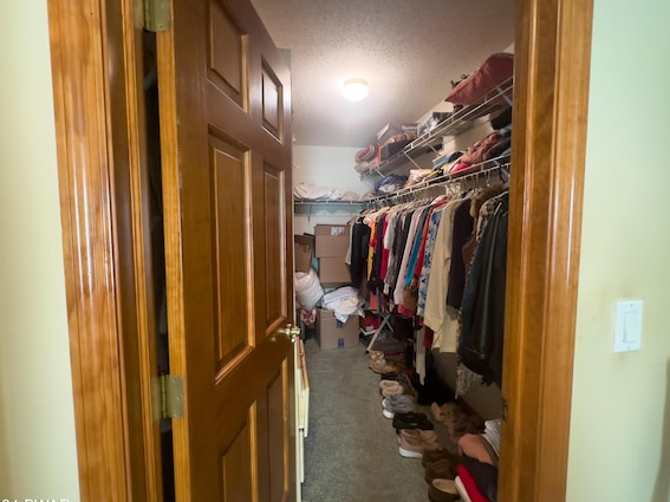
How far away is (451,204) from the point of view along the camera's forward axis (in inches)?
58.7

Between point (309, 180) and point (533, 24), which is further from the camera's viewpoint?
point (309, 180)

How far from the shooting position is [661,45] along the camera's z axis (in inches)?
21.9

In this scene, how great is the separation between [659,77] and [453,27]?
1.27 meters

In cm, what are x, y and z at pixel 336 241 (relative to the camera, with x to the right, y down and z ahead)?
(3, -11, 338)

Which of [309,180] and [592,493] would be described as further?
[309,180]

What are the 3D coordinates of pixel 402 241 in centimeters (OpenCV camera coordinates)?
(48, -7, 206)

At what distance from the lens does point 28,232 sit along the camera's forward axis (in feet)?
1.70

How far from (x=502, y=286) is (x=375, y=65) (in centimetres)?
165

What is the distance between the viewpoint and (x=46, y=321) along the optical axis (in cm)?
53

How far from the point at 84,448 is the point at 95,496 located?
9 centimetres

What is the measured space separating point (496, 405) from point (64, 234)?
2142 millimetres

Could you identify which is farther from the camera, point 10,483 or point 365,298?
point 365,298

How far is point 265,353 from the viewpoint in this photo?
1.01 metres

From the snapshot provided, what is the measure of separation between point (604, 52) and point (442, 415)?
217cm

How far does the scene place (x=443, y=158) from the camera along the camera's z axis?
2.03 meters

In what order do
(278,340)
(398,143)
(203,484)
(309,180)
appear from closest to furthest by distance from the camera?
1. (203,484)
2. (278,340)
3. (398,143)
4. (309,180)

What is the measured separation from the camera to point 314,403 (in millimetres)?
2318

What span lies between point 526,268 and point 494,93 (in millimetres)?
1204

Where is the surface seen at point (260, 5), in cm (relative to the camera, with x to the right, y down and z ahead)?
(-35, -117, 142)

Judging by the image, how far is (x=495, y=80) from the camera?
1.35 metres

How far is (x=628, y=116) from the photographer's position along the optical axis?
56 centimetres

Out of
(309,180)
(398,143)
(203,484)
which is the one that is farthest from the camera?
(309,180)
